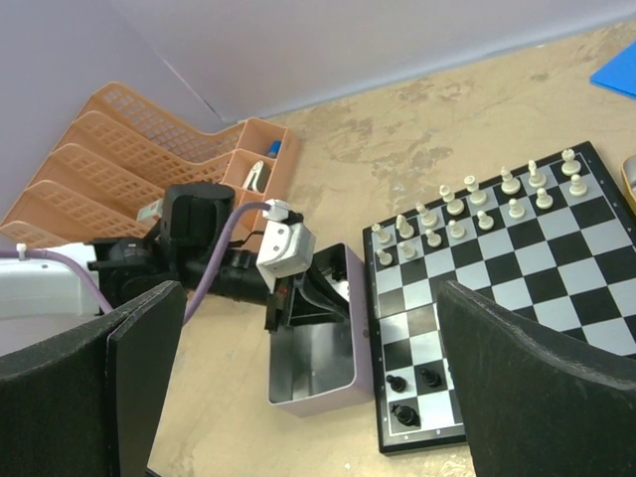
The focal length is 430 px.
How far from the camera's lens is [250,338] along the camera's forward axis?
0.617 m

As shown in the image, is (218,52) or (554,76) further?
(218,52)

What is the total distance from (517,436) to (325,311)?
41.1 cm

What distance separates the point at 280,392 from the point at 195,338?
244 millimetres

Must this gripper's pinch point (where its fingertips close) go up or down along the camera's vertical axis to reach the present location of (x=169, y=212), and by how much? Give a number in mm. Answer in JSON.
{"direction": "up", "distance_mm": 43}

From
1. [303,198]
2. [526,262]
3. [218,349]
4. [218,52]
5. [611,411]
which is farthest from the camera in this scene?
[218,52]

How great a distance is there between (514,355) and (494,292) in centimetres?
36.9

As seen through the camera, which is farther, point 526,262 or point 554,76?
point 554,76

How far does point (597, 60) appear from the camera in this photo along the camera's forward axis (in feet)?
1.785

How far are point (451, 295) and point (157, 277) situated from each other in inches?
14.36

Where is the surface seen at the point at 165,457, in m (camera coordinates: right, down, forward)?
(-0.210, 0.302, 0.584)

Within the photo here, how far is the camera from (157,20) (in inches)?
34.24

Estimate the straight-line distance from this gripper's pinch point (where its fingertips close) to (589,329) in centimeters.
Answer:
32.8

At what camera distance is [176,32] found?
34.67 inches

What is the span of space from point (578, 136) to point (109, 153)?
0.770 m

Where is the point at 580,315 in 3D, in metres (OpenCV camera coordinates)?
(0.232, 0.068, 0.379)

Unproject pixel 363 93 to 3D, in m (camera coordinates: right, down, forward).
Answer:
(0.084, -0.268, 0.806)

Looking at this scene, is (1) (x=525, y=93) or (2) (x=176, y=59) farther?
(2) (x=176, y=59)

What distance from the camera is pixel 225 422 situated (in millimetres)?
559

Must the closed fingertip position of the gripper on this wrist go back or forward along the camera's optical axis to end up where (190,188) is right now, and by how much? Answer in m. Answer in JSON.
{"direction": "forward", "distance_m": 0.283}

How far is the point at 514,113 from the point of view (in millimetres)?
573

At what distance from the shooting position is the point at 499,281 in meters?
0.438

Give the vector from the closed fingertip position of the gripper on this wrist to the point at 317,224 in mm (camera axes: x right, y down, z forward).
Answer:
(2, -40, 523)

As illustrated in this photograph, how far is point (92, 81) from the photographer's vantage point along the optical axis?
32.97 inches

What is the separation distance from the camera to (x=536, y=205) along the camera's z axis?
1.516 feet

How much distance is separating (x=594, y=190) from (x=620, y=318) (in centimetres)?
14.0

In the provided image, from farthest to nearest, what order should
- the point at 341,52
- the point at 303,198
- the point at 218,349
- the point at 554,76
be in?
the point at 341,52
the point at 303,198
the point at 218,349
the point at 554,76
